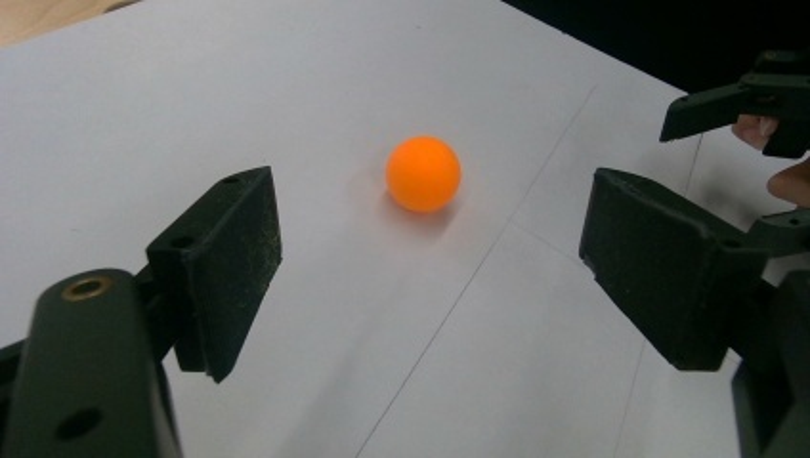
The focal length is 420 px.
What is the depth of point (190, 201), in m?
0.209
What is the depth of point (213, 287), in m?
0.074
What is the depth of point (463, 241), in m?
0.230
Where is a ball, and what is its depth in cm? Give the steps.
Location: (421, 172)
Opposite edges: (423, 136), (423, 214)
Apparent size = 214 − 136 = 78 px
Real size ≈ 4.0 cm
Depth = focal length × real size / apparent size = 420 × 4.0 / 78 = 21.5 cm
